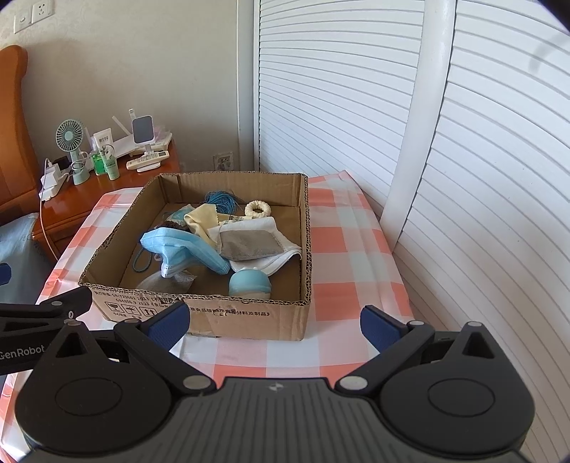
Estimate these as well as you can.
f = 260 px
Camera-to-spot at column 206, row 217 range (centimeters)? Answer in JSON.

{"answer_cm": 38.2}

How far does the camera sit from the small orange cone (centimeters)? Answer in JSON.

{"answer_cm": null}

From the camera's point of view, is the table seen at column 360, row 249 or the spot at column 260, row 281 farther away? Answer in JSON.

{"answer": "table seen at column 360, row 249"}

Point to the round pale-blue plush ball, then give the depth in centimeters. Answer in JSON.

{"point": [249, 283], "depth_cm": 27.5}

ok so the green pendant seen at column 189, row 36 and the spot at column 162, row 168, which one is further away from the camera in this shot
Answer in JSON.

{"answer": null}

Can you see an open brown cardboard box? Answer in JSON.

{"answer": true}

